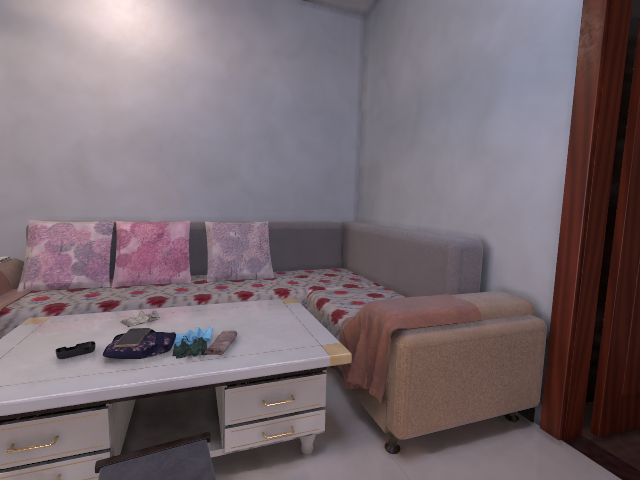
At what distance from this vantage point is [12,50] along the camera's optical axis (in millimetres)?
2400

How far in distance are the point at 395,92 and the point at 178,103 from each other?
1.757m

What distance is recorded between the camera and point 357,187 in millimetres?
3419

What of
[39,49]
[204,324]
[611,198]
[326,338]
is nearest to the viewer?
[326,338]

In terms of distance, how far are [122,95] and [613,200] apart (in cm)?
326.9

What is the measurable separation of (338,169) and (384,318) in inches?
85.01

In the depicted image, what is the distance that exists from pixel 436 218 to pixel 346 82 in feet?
5.632

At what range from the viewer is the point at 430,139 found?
2380 millimetres

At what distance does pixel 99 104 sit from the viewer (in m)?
2.609

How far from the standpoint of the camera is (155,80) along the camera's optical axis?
2.717m

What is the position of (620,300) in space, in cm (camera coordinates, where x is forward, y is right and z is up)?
(150.1, 130.8, -26.3)

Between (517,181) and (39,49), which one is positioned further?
(39,49)

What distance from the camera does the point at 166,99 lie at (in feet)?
9.050

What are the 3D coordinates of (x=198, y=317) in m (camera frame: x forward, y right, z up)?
(1.678, -0.591, -0.377)

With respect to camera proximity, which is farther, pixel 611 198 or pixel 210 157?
pixel 210 157

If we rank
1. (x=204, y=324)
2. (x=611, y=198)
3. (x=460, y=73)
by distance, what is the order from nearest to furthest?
(x=204, y=324) < (x=611, y=198) < (x=460, y=73)

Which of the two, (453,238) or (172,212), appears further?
(172,212)

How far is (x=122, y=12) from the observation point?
8.508 ft

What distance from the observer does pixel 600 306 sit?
180.4cm

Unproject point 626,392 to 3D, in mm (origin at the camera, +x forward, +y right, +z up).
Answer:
(1573, 1399, -696)

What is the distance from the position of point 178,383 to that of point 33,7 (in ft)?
9.542

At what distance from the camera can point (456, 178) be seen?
2.151m

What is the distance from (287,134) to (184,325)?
2080 millimetres
